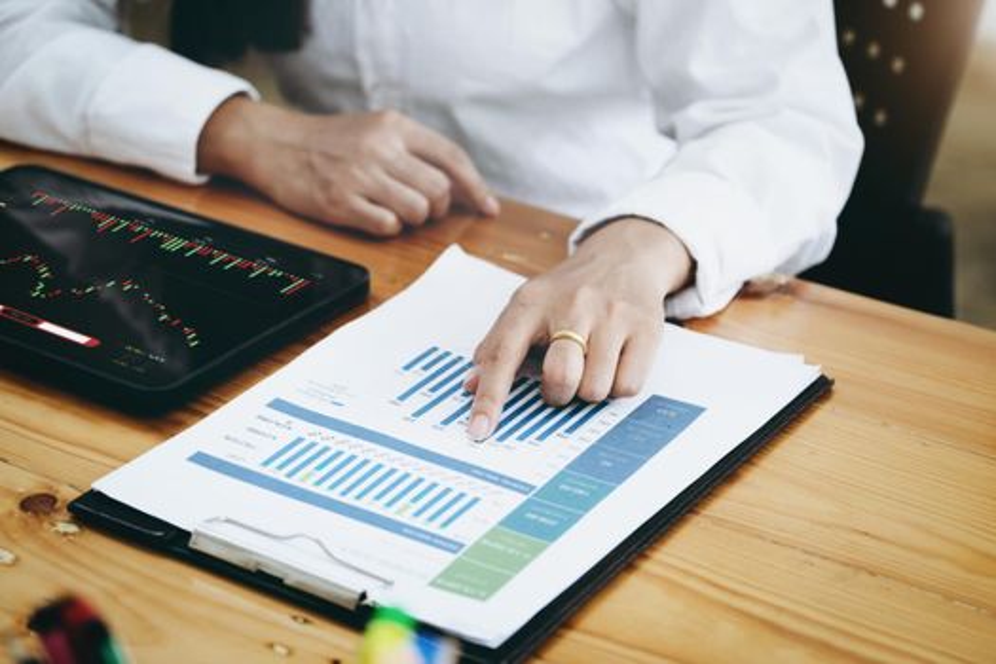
10 cm of clearance, enough for the paper document?
No.

Depth of the black clipboard clip from the viewer?
85.2 cm.

How far apart are the paper document near x=425, y=475 and the black clipboard clip near x=277, y=568 in real space, point to point?
9.9 cm.

